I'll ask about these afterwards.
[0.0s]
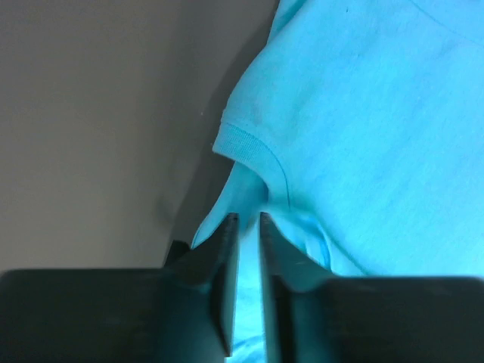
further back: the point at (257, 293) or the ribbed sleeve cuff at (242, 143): point at (257, 293)
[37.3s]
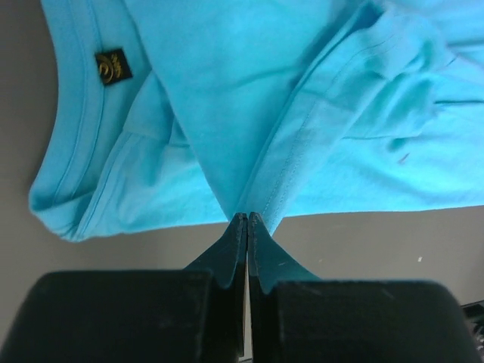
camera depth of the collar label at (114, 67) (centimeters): 15.2
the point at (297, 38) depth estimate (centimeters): 17.4
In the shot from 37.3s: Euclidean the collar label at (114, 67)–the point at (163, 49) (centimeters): 2.7
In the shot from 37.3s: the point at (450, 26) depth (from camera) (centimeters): 19.8
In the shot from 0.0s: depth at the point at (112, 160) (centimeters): 17.9
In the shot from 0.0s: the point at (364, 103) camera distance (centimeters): 18.0
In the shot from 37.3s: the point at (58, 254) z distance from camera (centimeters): 20.3
